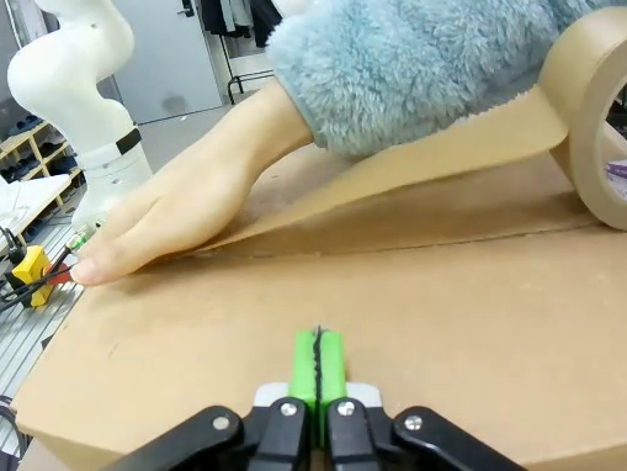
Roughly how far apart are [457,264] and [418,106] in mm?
81

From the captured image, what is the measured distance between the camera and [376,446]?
0.093 m

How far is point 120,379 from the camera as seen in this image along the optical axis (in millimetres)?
174

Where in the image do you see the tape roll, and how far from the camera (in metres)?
[626, 114], 2.194 metres

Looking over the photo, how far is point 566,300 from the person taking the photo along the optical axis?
168 millimetres

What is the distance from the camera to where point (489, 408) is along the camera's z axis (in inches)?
5.37

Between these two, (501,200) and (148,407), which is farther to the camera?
(501,200)

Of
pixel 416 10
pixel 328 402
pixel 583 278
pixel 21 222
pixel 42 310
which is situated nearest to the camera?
pixel 328 402

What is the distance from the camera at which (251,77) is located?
12.912ft

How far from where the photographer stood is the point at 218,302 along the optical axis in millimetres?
208

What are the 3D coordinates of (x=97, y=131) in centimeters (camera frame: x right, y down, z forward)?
(-32.4, -15.8, 59.6)

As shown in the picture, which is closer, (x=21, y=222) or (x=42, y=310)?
(x=42, y=310)

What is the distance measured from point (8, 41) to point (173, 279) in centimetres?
373.8

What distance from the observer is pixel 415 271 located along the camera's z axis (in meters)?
0.202

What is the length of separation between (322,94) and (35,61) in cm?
47.8

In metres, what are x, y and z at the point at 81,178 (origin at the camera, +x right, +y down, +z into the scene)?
(-1.777, -0.443, 3.039)

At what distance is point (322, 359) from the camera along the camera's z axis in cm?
13.3

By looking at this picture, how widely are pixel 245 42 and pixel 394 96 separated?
3.974m
